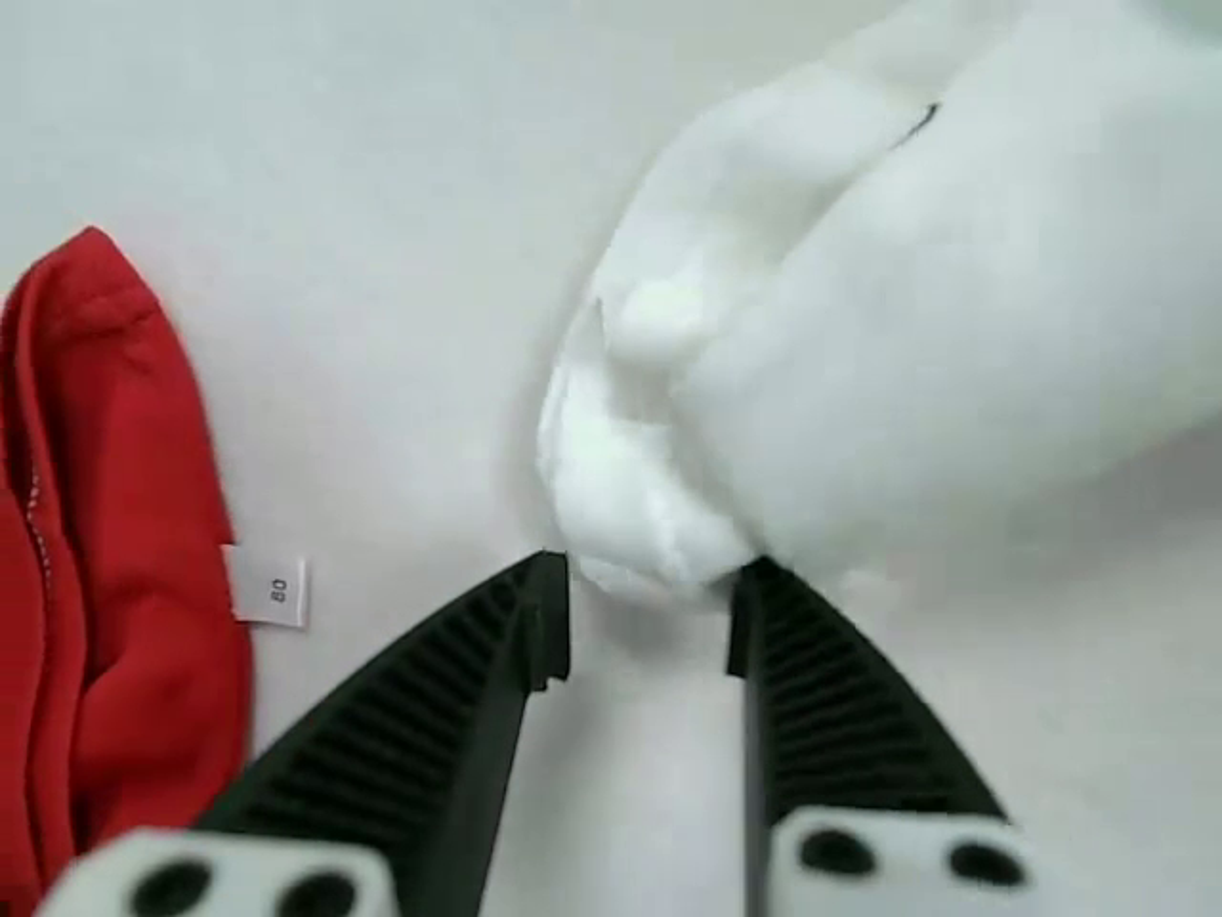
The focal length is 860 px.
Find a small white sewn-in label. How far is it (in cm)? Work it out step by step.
Location: (264, 581)
Opposite edges: (229, 582), (307, 592)
Span in the image = √((307 - 229)² + (592 - 582)²) = 79 px
True span ≈ 1.6 cm
Distance = focal length · true span / span in the image = 860 · 1.6 / 79 = 17.4 cm
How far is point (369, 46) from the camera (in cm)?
15.6
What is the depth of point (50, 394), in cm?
16.6
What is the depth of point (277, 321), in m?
0.167
